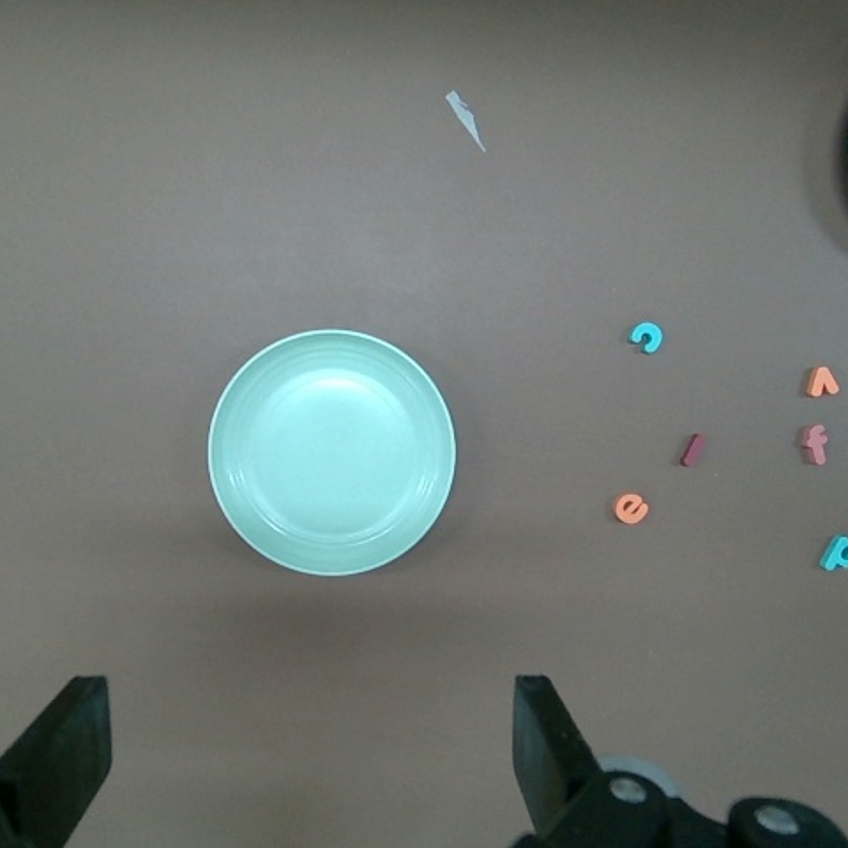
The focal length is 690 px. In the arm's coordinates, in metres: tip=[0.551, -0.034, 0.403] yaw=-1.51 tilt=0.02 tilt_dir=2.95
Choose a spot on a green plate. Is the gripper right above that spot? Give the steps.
Green plate: pixel (329, 451)
Where the gripper would land: (347, 454)
Error right in the picture ≈ -0.016 m
Error up in the picture ≈ 0.003 m
Picture right, in the arm's axes = (cos(yaw), sin(yaw)) = (cos(-1.51), sin(-1.51)) = (0.061, -0.998)
Picture up, in the arm's axes = (-sin(yaw), cos(yaw)) = (0.998, 0.061)
Move = error right · picture right + error up · picture up = -0.016 · (0.061, -0.998) + 0.003 · (0.998, 0.061) = (0.002, 0.016) m
Goal = tip + move = (0.551, -0.034) + (0.002, 0.016) = (0.553, -0.018) m
Distance to move = √(0.002² + 0.016²) = 0.016 m
Lined up (within 0.02 m)? 0.016 < 0.02, so yes
